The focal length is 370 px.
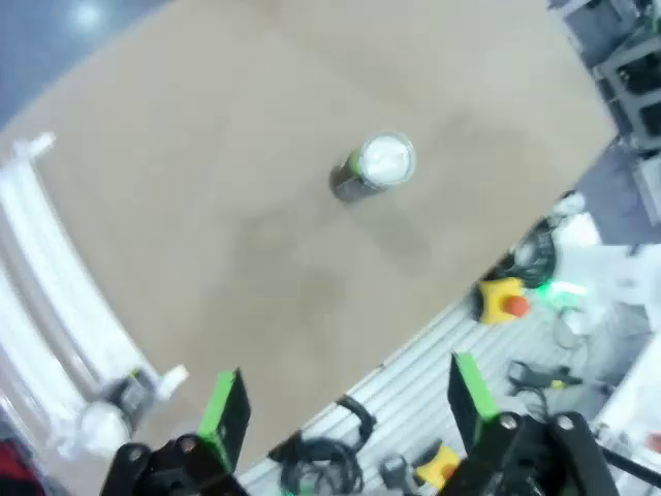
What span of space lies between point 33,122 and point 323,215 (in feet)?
1.409

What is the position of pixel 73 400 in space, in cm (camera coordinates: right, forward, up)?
(-33.8, 38.4, -19.2)

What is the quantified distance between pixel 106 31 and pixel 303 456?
152.4 cm

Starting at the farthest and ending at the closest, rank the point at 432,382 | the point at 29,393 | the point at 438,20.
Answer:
the point at 432,382
the point at 438,20
the point at 29,393

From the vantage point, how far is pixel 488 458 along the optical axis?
0.082 metres

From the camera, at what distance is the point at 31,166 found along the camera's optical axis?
14.78 inches

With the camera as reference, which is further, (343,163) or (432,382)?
(432,382)

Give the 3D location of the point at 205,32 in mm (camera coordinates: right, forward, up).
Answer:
(-170, 426, 299)

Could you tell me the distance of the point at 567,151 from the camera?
56.7 centimetres

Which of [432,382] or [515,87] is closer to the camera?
[515,87]

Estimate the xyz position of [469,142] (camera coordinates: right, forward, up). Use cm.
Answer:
(20.5, 51.5, 16.6)

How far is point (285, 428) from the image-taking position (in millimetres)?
461

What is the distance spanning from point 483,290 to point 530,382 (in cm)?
24.8

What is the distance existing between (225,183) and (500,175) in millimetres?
401

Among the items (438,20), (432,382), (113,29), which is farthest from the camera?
(113,29)

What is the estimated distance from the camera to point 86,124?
395 millimetres

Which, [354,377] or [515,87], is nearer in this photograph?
[354,377]

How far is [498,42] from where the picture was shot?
1.730ft

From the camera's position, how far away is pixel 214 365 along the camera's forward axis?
0.439 m

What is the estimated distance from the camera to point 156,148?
419 mm

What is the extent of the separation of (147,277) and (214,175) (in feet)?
0.491

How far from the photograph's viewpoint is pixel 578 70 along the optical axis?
22.81 inches

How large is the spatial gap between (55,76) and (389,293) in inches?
56.79
